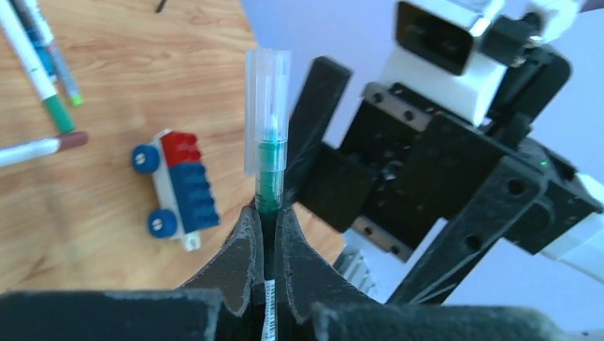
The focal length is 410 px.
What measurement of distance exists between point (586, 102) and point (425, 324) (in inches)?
27.40

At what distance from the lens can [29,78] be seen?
308 mm

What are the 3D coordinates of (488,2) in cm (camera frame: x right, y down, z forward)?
(8.1, -7.3, 18.1)

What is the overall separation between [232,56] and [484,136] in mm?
480

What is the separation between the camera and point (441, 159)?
21.5 cm

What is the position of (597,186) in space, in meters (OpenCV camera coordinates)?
(0.224, 0.012, 0.319)

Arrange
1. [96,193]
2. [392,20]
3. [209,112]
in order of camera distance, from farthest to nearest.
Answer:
1. [392,20]
2. [209,112]
3. [96,193]

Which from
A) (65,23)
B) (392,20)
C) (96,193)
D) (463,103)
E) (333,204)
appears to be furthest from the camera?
(392,20)

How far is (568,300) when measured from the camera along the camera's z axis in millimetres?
676

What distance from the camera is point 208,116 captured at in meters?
0.507

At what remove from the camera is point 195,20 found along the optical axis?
55.8cm

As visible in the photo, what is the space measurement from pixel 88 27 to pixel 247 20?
420mm

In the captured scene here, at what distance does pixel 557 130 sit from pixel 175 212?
1.843 feet

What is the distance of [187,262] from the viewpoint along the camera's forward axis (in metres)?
0.394

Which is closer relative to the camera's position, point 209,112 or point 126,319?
point 126,319

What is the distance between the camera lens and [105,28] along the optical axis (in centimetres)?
40.1

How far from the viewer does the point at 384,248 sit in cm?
25.8

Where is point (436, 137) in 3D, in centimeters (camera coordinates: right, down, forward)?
(6.9, -1.7, 21.3)

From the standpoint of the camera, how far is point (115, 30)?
0.414 meters

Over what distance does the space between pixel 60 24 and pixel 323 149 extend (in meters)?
0.284

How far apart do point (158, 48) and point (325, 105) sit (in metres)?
0.322

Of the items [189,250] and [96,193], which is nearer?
[96,193]

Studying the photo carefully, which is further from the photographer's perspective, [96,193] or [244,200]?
[244,200]
